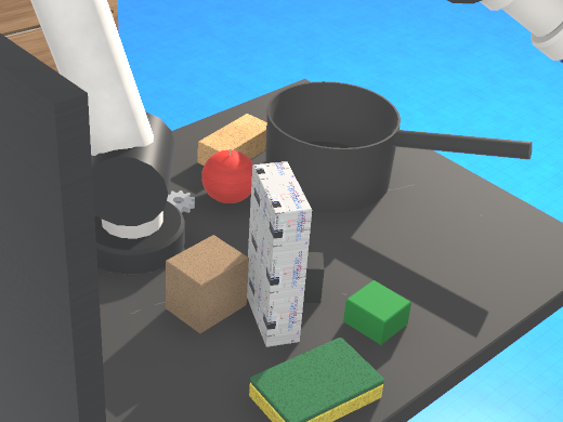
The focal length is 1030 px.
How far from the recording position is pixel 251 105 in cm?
149.4

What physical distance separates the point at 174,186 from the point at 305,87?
22.0cm

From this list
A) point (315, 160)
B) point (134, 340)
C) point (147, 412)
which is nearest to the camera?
point (147, 412)

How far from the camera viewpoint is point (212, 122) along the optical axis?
1447mm

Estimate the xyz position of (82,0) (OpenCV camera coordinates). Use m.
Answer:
(-0.192, -0.204, 1.003)

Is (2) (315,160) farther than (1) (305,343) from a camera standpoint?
Yes

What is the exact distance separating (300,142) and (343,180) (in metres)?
0.073

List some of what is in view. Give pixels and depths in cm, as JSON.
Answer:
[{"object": "sponge", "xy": [315, 388], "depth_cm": 99.9}, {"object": "box", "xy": [206, 284], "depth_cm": 105.8}]

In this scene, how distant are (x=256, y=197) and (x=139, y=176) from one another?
136 millimetres

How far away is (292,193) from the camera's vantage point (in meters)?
1.009

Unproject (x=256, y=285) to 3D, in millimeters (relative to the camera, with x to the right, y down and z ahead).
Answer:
(-27, 79, 1093)

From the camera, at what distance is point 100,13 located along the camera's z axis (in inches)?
40.23

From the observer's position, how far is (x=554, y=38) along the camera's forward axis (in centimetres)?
102.3

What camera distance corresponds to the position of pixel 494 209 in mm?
1315

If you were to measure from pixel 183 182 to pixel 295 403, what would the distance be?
16.87 inches

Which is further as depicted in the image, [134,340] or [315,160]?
[315,160]

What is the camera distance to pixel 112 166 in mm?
1088

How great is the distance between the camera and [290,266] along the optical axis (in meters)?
1.024
